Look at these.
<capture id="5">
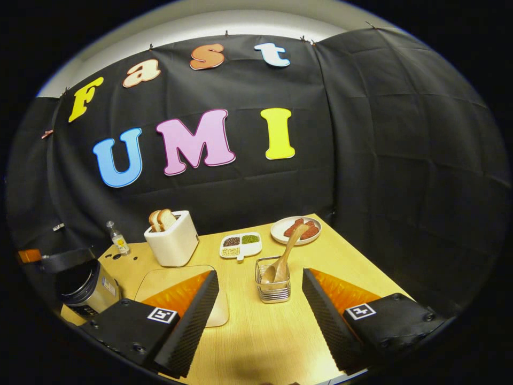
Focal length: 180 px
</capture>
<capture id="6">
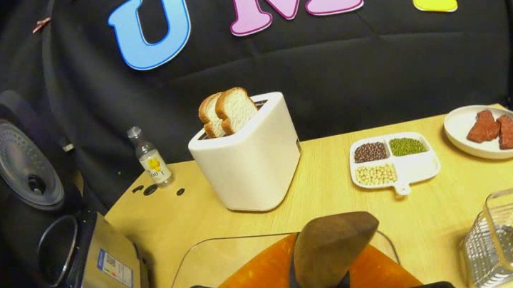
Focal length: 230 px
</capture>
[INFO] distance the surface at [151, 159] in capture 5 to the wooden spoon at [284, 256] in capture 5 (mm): 735
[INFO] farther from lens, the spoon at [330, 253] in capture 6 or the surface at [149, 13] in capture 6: surface at [149, 13] in capture 6
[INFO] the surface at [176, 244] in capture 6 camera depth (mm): 373
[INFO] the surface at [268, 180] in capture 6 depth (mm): 351
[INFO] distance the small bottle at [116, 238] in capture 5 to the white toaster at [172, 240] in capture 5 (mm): 369
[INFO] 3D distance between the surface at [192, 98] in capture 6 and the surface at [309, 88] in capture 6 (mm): 333
